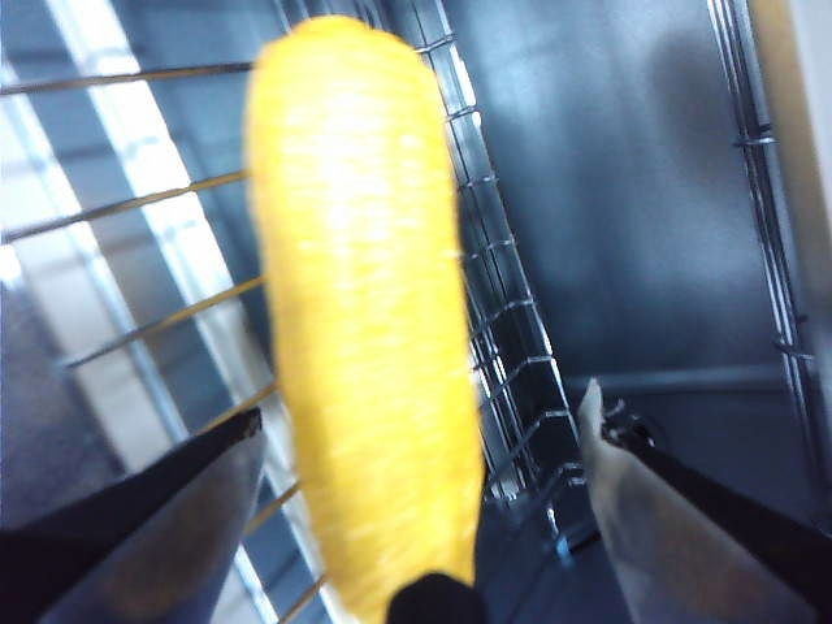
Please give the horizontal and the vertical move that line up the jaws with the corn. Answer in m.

left by 0.012 and up by 0.022

